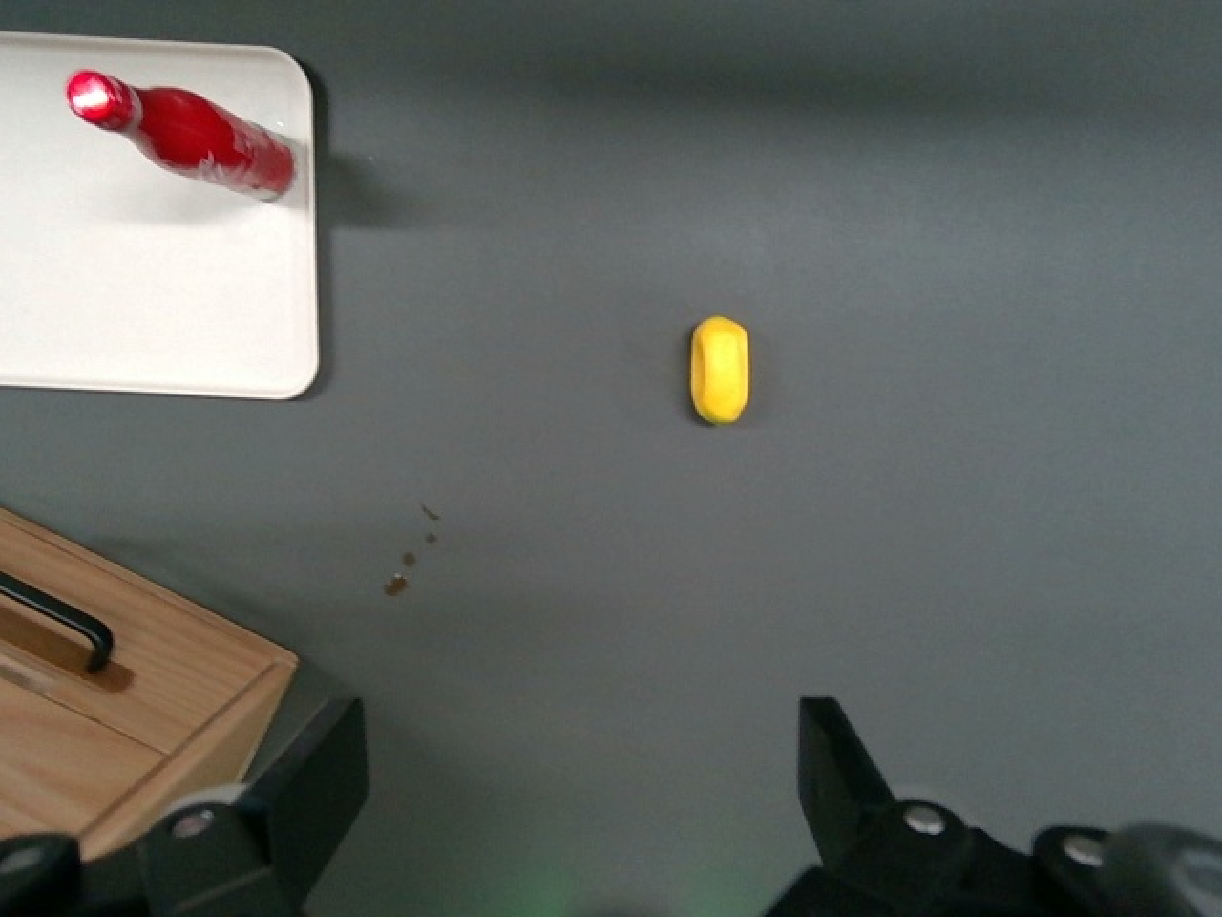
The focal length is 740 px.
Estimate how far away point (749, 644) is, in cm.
64.8
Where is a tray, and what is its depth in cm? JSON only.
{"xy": [151, 287], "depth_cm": 58.9}
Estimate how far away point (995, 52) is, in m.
0.557
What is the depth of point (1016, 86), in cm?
56.2
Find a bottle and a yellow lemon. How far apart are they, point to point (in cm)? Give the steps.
Bottle: at (184, 132), depth ≈ 44.4 cm
Yellow lemon: at (720, 369), depth ≈ 55.6 cm
Gap in the image plane ≈ 36.6 cm
Depth gap = 55.6 - 44.4 = 11.2 cm
Straight-line distance = √(gap in the image plane² + depth gap²) = √(36.6² + 11.2²) = 38.3 cm
